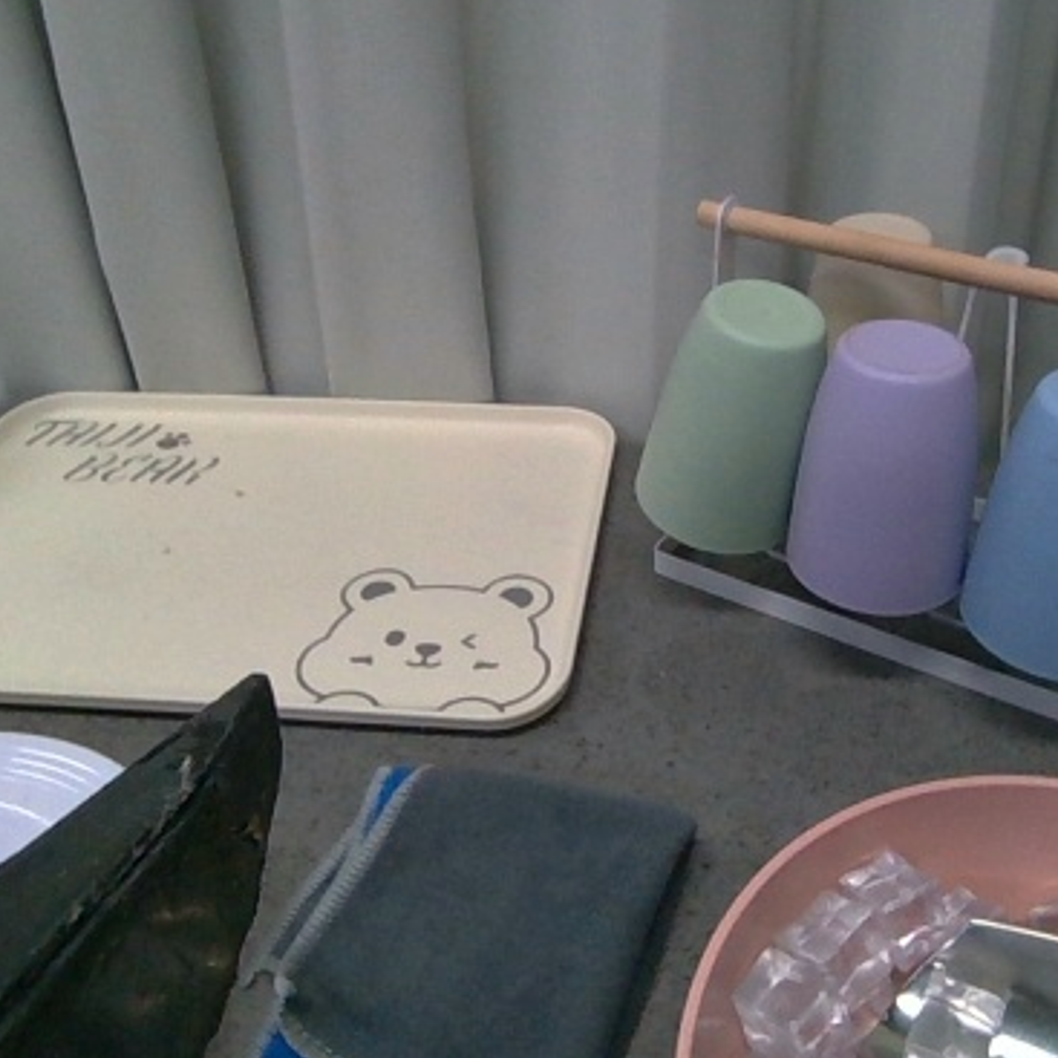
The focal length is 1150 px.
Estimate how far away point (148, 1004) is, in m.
0.08
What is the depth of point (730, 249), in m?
0.59
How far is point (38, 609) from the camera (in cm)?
56.8
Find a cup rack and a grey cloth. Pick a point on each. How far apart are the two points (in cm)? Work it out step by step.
Cup rack: pixel (935, 644), depth ~ 51.7 cm
Grey cloth: pixel (462, 961), depth ~ 37.9 cm
Gap across the image ~ 21.0 cm
Depth gap = 51.7 - 37.9 = 13.8 cm
Straight-line distance = sqrt(gap across the image**2 + depth gap**2) = sqrt(21.0**2 + 13.8**2) = 25.1 cm
